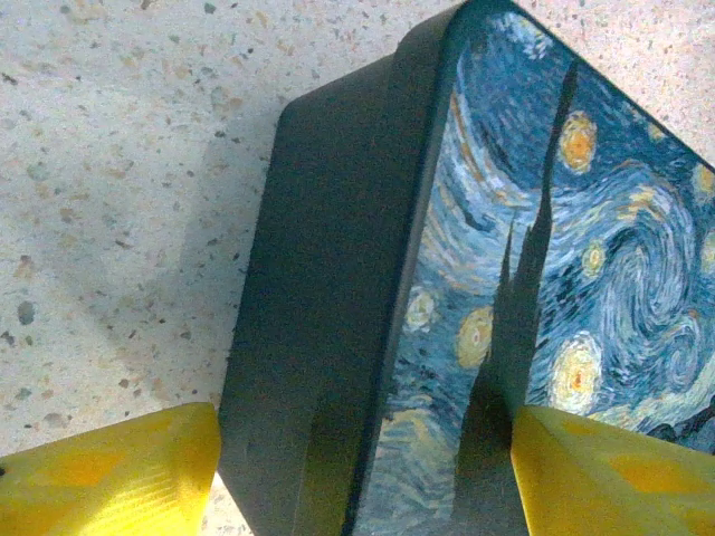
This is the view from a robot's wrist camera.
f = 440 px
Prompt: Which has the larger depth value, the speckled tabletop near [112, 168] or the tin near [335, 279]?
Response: the speckled tabletop

